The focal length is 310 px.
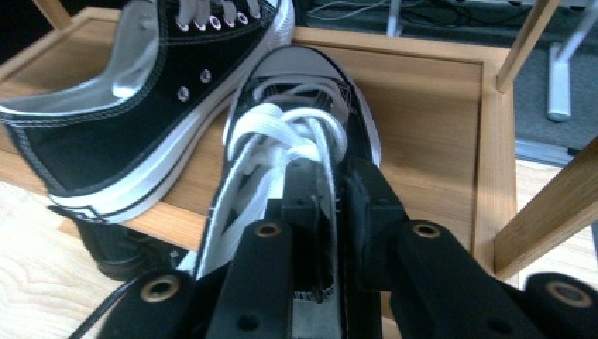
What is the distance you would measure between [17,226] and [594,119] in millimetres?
1719

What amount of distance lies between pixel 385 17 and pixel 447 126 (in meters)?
1.741

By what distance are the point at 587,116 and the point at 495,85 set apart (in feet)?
4.517

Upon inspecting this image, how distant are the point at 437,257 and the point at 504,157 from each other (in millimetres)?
156

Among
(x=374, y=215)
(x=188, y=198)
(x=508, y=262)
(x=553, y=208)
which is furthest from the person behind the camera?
(x=188, y=198)

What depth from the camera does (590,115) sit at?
3.882 feet

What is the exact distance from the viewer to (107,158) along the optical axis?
159mm

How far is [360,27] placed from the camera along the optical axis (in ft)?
5.500

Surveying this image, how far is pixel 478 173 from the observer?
0.180 metres

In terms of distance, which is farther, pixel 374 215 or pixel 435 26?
pixel 435 26

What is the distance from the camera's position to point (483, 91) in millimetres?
221

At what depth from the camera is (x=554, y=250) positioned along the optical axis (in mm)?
331

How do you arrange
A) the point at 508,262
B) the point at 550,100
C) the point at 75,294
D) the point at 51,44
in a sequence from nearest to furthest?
the point at 508,262 → the point at 51,44 → the point at 75,294 → the point at 550,100

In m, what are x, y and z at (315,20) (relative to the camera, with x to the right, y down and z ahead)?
(0.097, -0.862, 1.775)

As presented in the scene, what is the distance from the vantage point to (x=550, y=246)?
0.112 metres

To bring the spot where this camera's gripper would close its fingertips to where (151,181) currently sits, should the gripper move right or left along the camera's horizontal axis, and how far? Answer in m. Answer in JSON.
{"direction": "left", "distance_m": 0.095}

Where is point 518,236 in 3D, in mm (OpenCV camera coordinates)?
(94, 29, 130)

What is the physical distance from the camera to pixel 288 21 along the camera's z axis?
26.0 cm

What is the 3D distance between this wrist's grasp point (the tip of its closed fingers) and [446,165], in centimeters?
11.3

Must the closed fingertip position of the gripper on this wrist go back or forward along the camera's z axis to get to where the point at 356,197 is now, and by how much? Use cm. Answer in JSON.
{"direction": "back", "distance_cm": 2.6}

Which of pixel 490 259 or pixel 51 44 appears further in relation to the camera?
pixel 51 44

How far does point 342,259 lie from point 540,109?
4.973 feet

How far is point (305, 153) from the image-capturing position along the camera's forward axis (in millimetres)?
112

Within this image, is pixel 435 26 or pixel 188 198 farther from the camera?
pixel 435 26

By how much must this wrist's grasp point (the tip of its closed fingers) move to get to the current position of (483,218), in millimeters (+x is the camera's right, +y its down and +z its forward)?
(89, 20, 50)

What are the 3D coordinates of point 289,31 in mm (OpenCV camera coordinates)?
(-8, -119, 266)

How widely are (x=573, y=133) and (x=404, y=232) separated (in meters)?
1.475
